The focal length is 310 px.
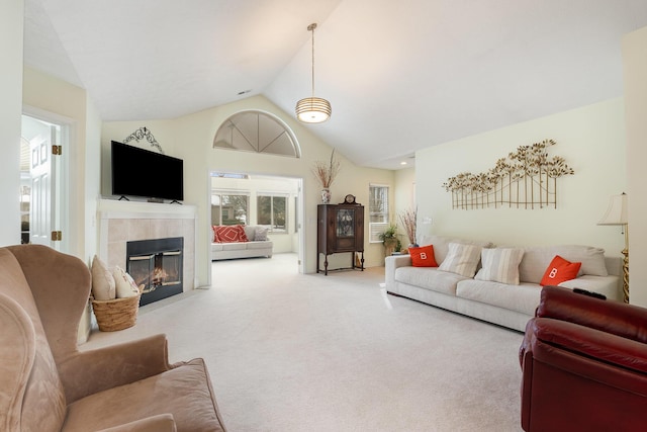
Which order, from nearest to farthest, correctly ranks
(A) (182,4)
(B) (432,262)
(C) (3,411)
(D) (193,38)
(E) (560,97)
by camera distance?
(C) (3,411), (A) (182,4), (D) (193,38), (E) (560,97), (B) (432,262)

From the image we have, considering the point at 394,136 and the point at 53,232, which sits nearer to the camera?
the point at 53,232

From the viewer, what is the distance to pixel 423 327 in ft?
10.5

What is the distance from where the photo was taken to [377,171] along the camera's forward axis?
23.1ft

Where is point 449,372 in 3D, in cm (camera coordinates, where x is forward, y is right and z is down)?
(228, 93, 116)

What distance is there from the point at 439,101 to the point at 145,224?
13.8 ft

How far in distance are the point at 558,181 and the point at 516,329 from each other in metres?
1.88

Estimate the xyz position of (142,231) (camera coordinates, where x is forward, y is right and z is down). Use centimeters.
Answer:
(397, -233, 19)

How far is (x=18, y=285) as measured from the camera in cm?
109

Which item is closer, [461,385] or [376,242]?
[461,385]

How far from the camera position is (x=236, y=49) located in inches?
129

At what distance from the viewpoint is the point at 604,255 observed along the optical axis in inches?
126

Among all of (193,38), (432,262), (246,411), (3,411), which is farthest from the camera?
(432,262)

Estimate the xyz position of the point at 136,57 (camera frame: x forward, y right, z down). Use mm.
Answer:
(2719, -1639, -1395)

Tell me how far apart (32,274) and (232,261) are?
6.99m

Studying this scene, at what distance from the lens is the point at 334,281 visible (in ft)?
17.8

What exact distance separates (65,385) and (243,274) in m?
5.03

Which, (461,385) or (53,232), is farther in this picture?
(53,232)

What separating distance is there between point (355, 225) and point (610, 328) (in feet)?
15.8

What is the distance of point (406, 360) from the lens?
2473 millimetres

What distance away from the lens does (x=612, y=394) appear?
1296 mm

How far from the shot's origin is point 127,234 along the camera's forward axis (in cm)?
378

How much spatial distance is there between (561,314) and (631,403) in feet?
1.89
